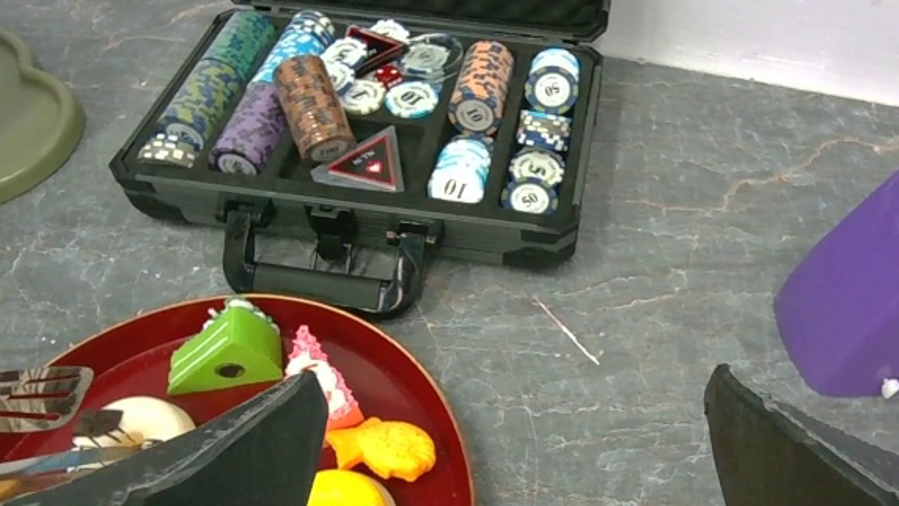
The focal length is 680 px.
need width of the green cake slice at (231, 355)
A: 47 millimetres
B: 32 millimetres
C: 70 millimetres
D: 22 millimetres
A
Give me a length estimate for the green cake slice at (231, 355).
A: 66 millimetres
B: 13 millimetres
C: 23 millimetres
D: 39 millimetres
A
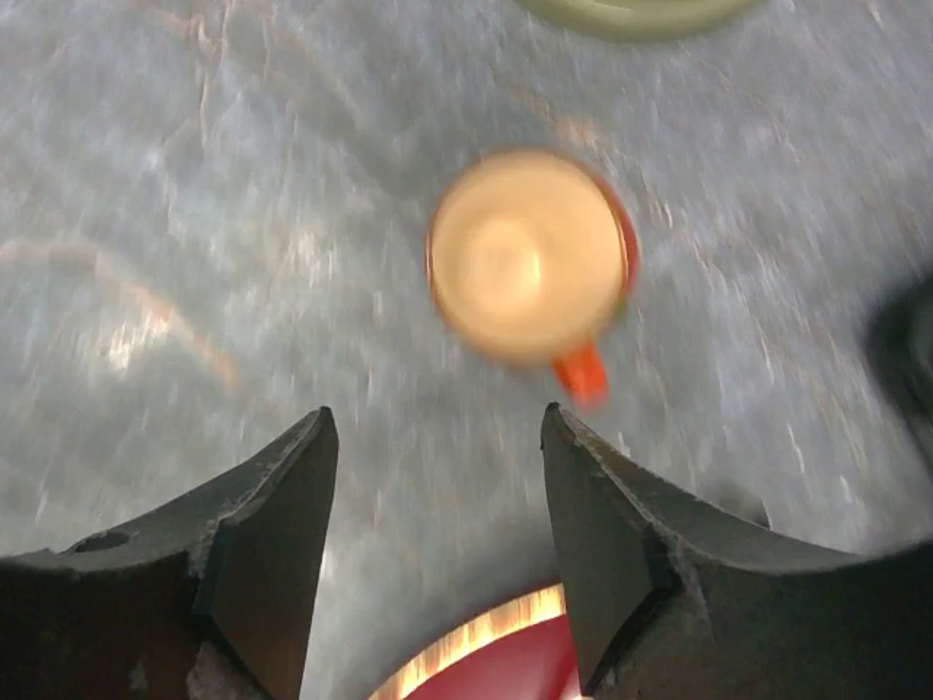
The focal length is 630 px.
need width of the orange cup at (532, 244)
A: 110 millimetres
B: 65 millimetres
B
